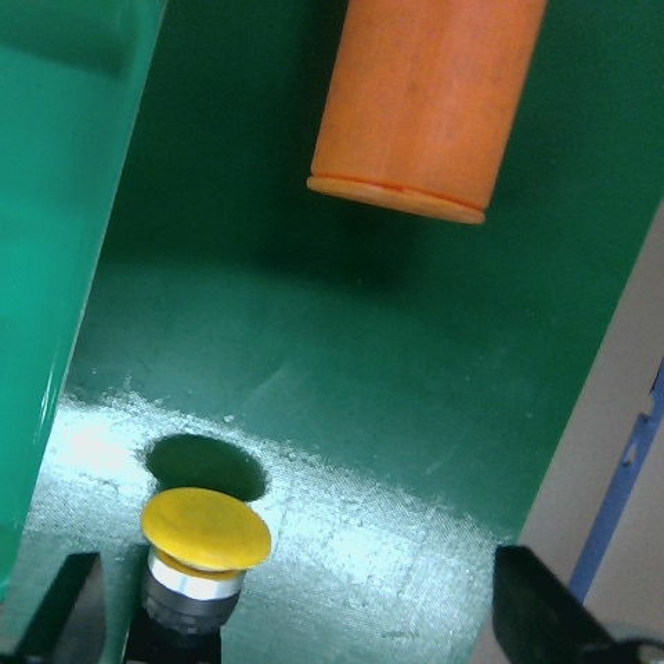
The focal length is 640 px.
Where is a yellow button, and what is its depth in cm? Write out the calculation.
Position in the image: (210, 531)
Edge pixels: (144, 509), (268, 550)
Span in the image = sqrt((268 - 144)**2 + (550 - 509)**2) = 131 px
Real span ~ 3.8 cm
Depth = focal length * real span / span in the image = 640 * 3.8 / 131 = 18.6 cm
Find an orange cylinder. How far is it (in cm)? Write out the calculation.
Position in the image: (429, 75)
Edge pixels: (334, 73), (513, 115)
Span in the image = sqrt((513 - 334)**2 + (115 - 73)**2) = 184 px
Real span ~ 4.1 cm
Depth = focal length * real span / span in the image = 640 * 4.1 / 184 = 14.3 cm
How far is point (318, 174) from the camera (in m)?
0.154
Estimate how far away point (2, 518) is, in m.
0.276
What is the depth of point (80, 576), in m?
0.133
